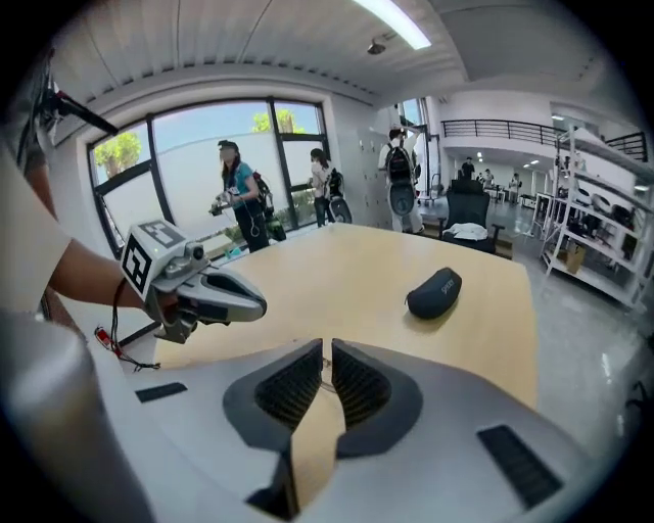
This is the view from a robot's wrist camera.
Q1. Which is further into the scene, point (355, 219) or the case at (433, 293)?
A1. point (355, 219)

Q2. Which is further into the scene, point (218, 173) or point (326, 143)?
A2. point (326, 143)

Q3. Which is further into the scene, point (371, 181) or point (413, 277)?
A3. point (371, 181)

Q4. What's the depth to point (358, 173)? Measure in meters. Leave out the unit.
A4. 2.16

